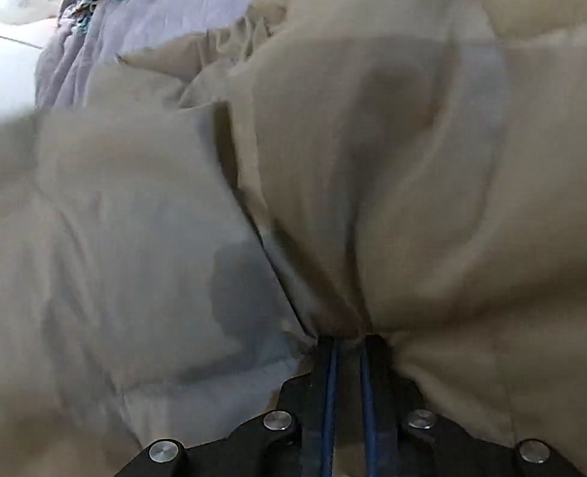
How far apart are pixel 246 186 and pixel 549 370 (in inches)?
4.36

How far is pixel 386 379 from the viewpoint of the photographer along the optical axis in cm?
8.8

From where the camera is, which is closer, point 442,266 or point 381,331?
point 442,266

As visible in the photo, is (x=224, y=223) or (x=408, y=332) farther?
(x=224, y=223)

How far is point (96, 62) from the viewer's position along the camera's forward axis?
519 mm

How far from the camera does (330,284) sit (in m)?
0.11

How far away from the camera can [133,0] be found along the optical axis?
405 mm

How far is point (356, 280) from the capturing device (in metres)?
0.11

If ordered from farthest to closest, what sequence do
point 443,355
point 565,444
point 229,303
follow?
point 229,303, point 443,355, point 565,444

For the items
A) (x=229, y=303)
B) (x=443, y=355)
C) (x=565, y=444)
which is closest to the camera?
(x=565, y=444)

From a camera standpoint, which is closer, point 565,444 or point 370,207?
point 565,444

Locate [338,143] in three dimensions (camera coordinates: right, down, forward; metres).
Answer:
(0.012, -0.027, 0.101)

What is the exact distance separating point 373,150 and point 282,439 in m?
0.08

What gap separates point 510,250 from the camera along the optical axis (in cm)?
7.5

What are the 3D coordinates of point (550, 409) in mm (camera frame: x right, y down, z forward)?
(62, 42, 68)

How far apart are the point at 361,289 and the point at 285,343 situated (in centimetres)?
3.3

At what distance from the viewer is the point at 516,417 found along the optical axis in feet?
0.24

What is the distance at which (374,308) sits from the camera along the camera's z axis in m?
0.11

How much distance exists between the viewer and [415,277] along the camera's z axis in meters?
0.09

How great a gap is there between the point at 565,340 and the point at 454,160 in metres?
0.05

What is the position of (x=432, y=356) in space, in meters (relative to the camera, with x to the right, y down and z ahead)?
(0.038, 0.033, 0.094)

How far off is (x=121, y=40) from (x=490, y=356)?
1.699 ft

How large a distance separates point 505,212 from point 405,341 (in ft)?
0.16
